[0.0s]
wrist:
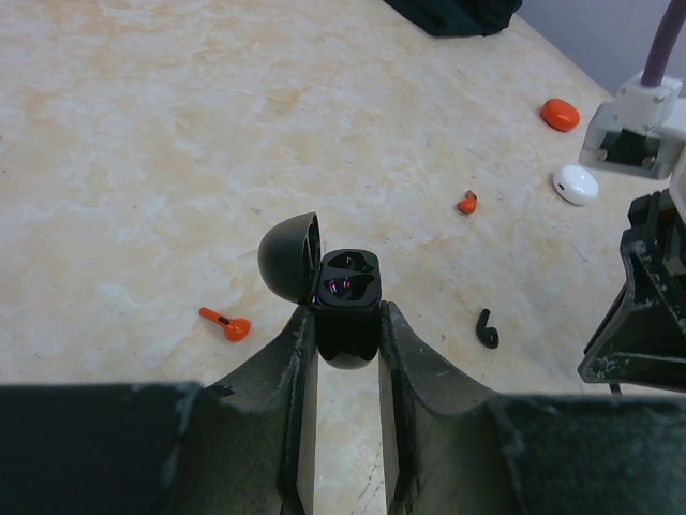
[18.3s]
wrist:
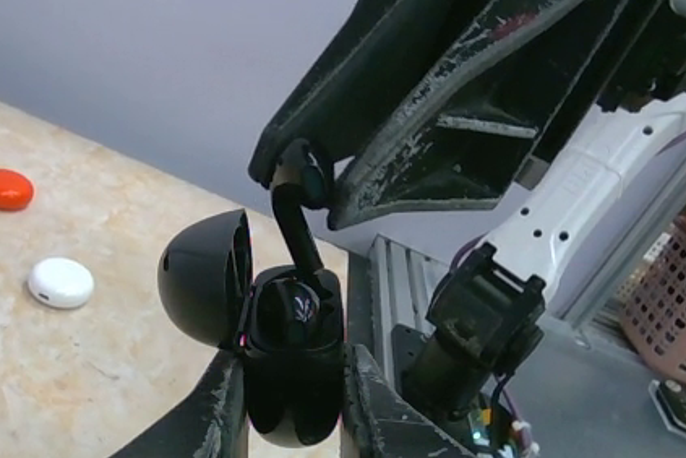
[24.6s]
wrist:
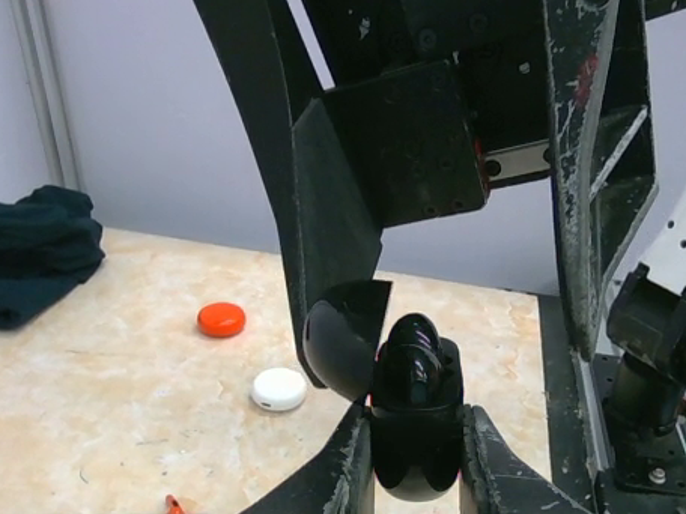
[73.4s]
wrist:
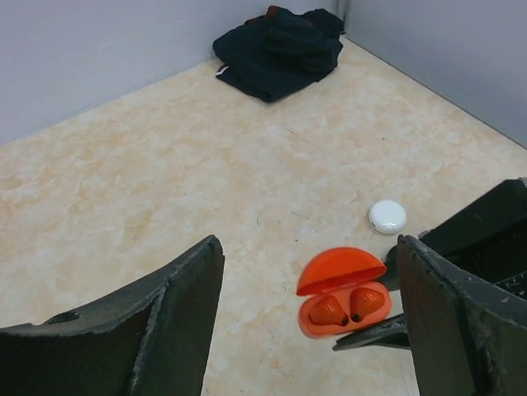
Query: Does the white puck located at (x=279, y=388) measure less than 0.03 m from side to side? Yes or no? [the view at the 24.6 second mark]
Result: No.
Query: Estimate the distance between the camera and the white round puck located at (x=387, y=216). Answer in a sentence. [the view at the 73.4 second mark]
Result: The z-distance from the camera to the white round puck located at (x=387, y=216) is 0.497 m.
